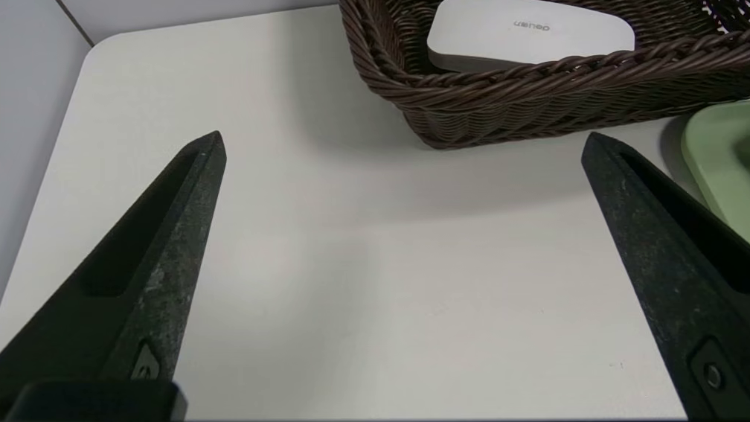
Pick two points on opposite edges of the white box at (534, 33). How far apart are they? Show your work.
True span: about 13.1 cm
Edge pixels: (428, 33), (634, 33)
Span in the image = 634 - 428 = 206 px
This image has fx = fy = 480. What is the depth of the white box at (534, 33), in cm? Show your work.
Depth = focal length * true span / span in the image = 480 * 13.1 / 206 = 30.5 cm
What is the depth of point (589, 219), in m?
0.280
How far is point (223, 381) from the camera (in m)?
0.253
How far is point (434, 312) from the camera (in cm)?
26.1
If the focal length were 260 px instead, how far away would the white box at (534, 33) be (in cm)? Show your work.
Depth = focal length * true span / span in the image = 260 * 13.1 / 206 = 16.5 cm
